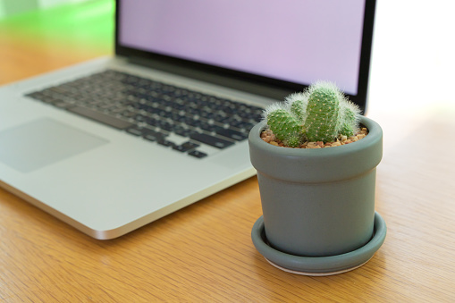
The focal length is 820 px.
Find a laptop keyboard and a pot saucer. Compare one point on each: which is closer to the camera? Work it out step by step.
Laptop keyboard: pixel (155, 111), depth ≈ 84.7 cm
Pot saucer: pixel (319, 261), depth ≈ 54.8 cm
Compare the depths: 54.8 < 84.7
Closer to the camera: pot saucer
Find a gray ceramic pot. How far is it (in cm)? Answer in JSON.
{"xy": [318, 194], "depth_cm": 53.3}
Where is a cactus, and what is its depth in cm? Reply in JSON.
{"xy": [313, 115], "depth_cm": 53.5}
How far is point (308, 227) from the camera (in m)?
0.546
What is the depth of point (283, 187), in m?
0.539
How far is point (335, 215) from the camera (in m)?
0.542
